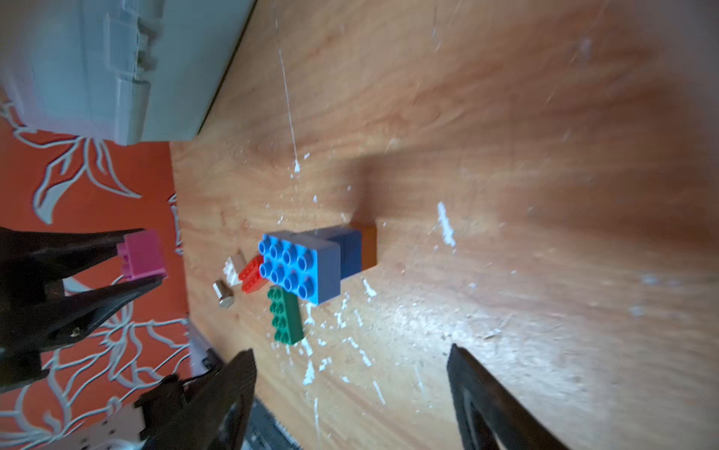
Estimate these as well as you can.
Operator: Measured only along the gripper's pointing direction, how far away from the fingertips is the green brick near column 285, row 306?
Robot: 15.7 cm in the pointing direction.
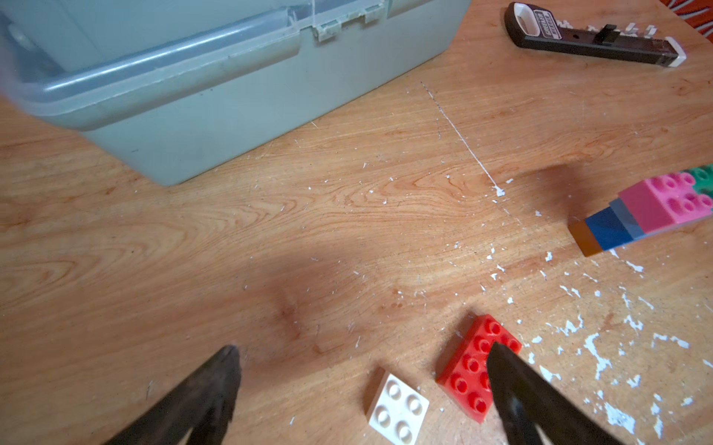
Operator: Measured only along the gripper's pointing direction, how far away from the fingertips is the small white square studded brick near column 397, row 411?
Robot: 3.3 cm in the pointing direction.
